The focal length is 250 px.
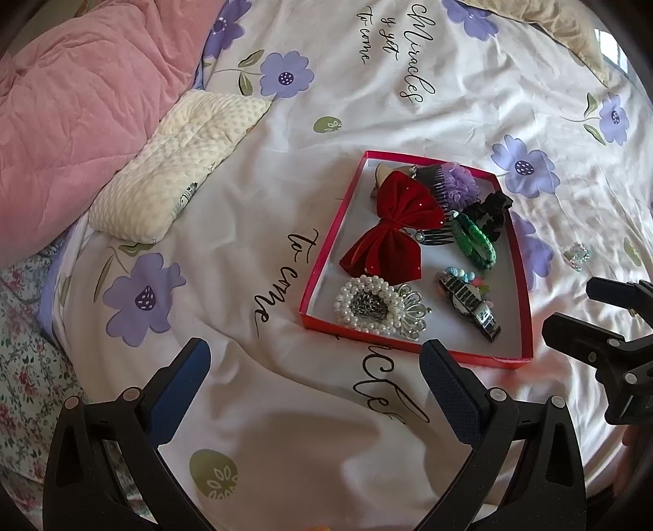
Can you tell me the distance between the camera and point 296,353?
19.3 centimetres

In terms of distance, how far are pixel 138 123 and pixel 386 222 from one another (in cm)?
51.0

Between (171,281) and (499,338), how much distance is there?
1.207 ft

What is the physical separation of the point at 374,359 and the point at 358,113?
455 millimetres

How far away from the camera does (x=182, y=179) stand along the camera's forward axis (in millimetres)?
349

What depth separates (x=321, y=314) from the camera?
8.62 inches

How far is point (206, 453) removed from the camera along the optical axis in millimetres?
167

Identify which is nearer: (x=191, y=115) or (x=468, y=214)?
(x=468, y=214)

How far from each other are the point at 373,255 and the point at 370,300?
1.79 inches

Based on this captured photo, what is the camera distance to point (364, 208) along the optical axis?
30.7 centimetres

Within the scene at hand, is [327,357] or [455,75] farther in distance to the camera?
[455,75]

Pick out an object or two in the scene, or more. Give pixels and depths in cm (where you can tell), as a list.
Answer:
- red-rimmed tray [526,310]: 17.1 cm
- pearl bracelet [368,303]
- watch [470,303]: 19.2 cm
- pink quilt [68,123]
- cream pillow [176,164]: 35.6 cm
- red velvet bow [392,228]: 24.3 cm

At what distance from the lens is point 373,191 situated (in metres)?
0.319

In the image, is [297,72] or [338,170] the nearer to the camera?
[338,170]

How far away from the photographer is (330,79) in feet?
1.479

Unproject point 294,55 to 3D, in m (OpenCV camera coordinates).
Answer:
(-0.048, -0.490, 0.425)

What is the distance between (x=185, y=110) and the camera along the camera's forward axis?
458mm

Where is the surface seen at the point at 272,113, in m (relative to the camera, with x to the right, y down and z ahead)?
(-0.096, -0.344, 0.477)
